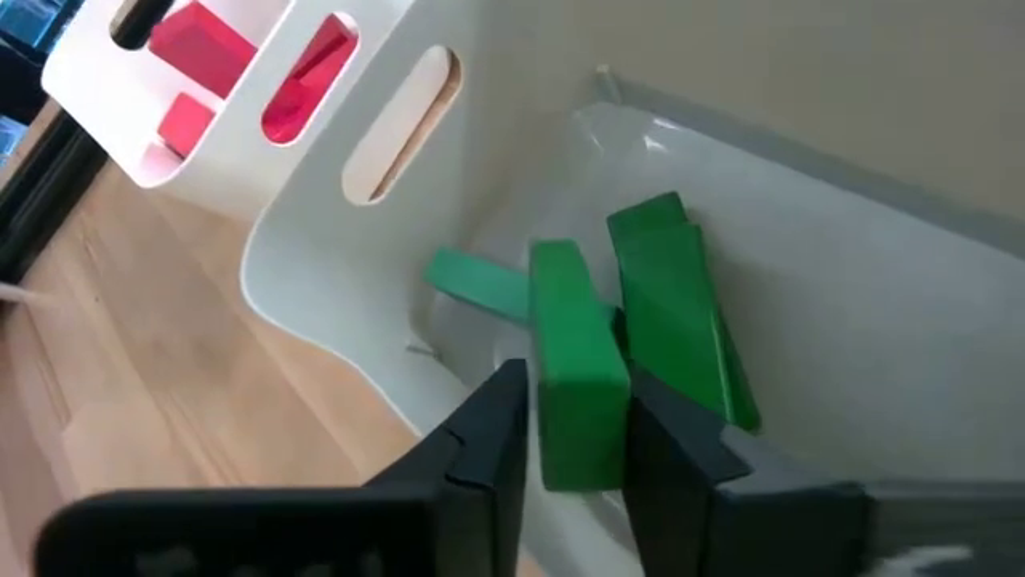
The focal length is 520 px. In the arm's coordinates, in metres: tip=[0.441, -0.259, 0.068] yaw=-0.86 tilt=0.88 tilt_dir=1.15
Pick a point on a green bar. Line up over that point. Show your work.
Green bar: pixel (578, 377)
Where the gripper would land: (573, 377)
Gap right in the image: about 0.010 m
Gap up in the image: about -0.006 m
Image right, in the arm's axes = (cos(yaw), sin(yaw)) = (cos(-0.86), sin(-0.86)) = (0.652, -0.758)
Image up, in the arm's axes = (-sin(yaw), cos(yaw)) = (0.758, 0.652)
Move = gap right * image right + gap up * image up = 0.010 * (0.652, -0.758) + (-0.006) * (0.758, 0.652) = (0.002, -0.011) m
Target = tip + move = (0.441, -0.259) + (0.002, -0.011) = (0.443, -0.270) m
Length of the move = sqrt(0.002^2 + (-0.011)^2) = 0.011 m
Already lined up (within 0.02 m)? 0.011 < 0.02, so yes
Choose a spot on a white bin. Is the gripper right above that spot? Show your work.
White bin: pixel (321, 274)
Where the gripper would land: (573, 377)
Gap right in the image: about -0.088 m
Gap up in the image: about 0.044 m
Image right, in the arm's axes = (cos(yaw), sin(yaw)) = (cos(-0.86), sin(-0.86)) = (0.652, -0.758)
Image up, in the arm's axes = (-sin(yaw), cos(yaw)) = (0.758, 0.652)
Move = gap right * image right + gap up * image up = -0.088 * (0.652, -0.758) + 0.044 * (0.758, 0.652) = (-0.024, 0.095) m
Target = tip + move = (0.441, -0.259) + (-0.024, 0.095) = (0.417, -0.164) m
Length of the move = sqrt((-0.024)^2 + 0.095^2) = 0.098 m
Lined up (within 0.02 m)? 0.098 >= 0.02, so no
